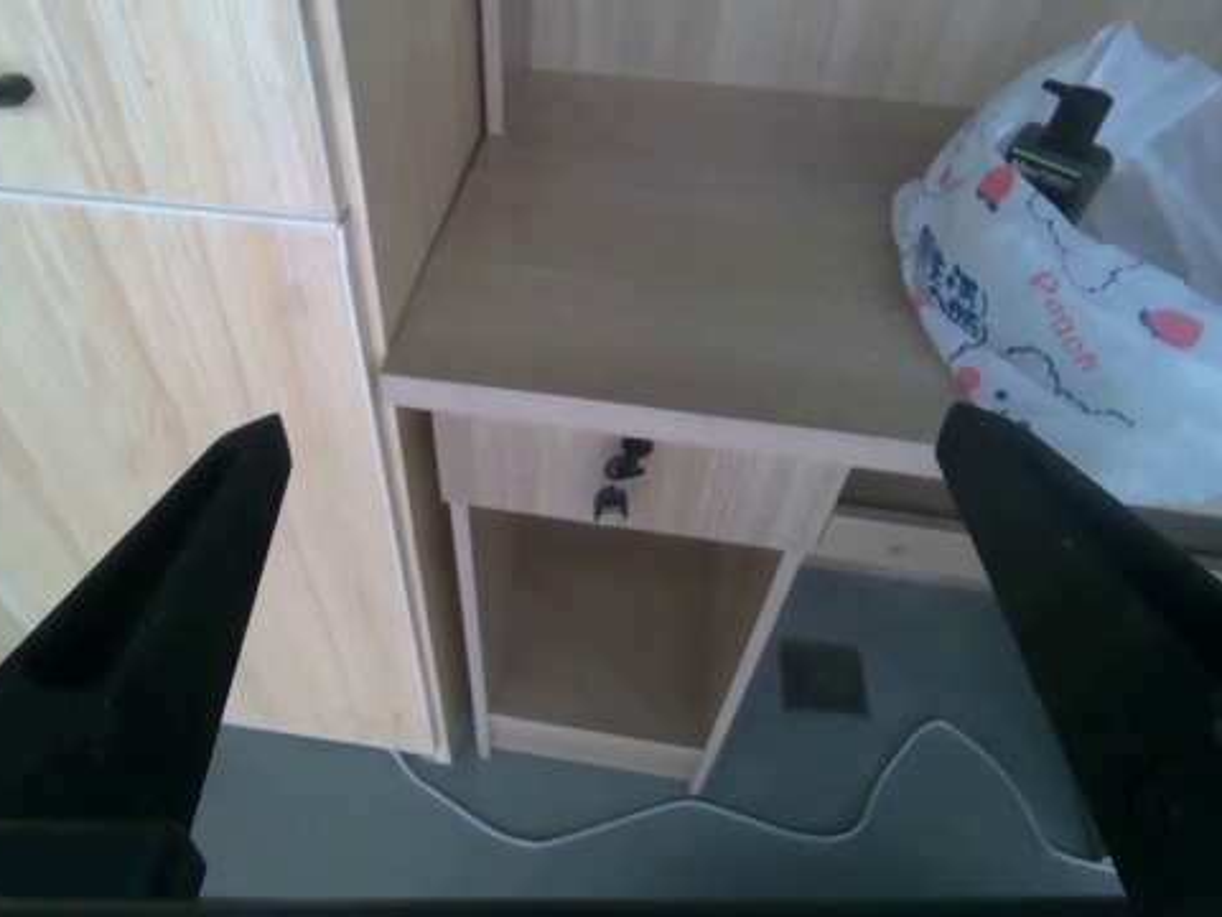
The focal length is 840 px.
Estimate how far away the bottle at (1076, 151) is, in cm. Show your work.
Actual size ≈ 5.7 cm
Edge pixels: (1029, 125), (1109, 169)
Apparent size = √((1109 - 1029)² + (169 - 125)²) = 91 px
Distance from the camera = focal length × actual size / apparent size = 840 × 5.7 / 91 = 52.6 cm
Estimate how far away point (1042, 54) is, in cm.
70.5
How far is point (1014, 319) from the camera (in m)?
0.489
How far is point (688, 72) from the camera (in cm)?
75.9
